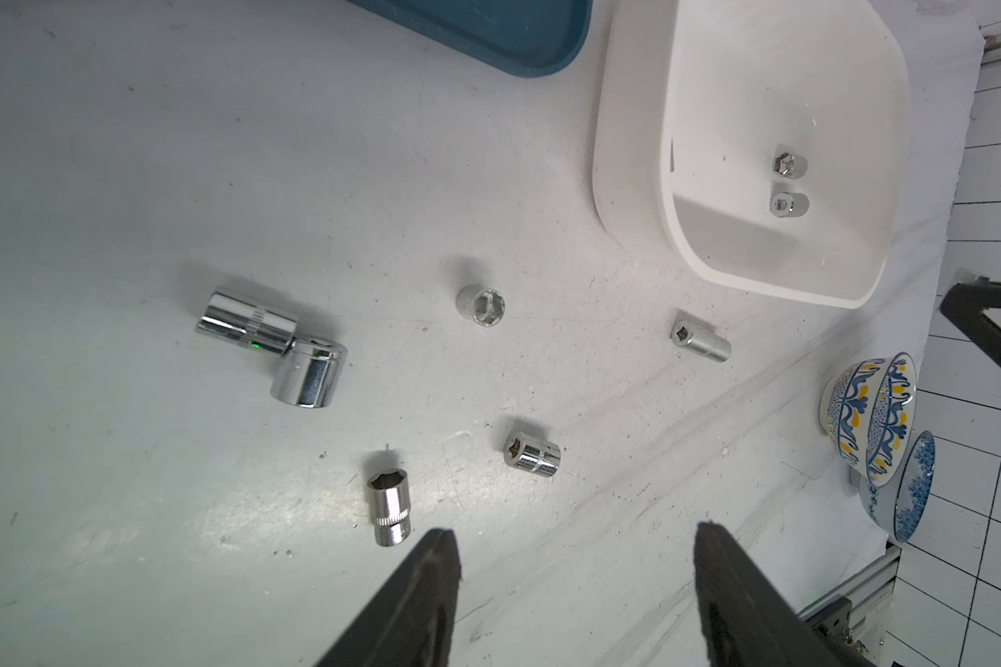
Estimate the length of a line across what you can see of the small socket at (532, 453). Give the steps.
Physical size ≈ 3.0 cm
Edges: (504, 445), (559, 461)
Size in the image = √((559 − 504)² + (461 − 445)²) = 57 px
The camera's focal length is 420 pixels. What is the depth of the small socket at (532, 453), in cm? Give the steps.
Depth = focal length × physical size / size in the image = 420 × 3.0 / 57 = 22.1 cm
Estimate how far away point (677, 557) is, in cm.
32.3
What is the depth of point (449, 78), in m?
0.174
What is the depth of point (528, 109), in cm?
19.6
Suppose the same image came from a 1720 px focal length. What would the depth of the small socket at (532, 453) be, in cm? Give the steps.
Depth = focal length × physical size / size in the image = 1720 × 3.0 / 57 = 90.5 cm
